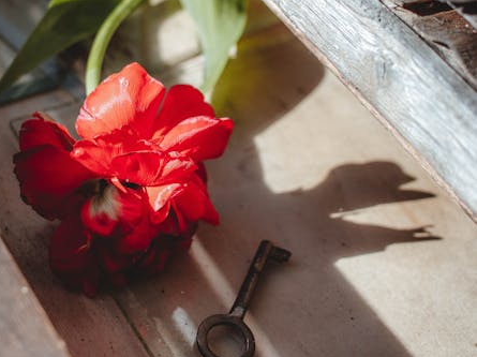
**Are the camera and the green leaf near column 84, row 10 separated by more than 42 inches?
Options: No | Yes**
No

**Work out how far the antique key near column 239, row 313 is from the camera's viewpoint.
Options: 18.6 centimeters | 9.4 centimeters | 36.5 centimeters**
36.5 centimeters

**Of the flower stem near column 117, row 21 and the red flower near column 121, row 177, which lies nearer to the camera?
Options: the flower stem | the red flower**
the red flower

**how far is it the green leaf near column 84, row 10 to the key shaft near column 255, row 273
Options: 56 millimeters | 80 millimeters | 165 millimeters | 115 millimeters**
165 millimeters

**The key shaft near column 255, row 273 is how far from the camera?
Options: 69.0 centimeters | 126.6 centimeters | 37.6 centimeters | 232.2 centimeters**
37.6 centimeters

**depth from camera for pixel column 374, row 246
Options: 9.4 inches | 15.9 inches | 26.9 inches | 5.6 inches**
15.9 inches

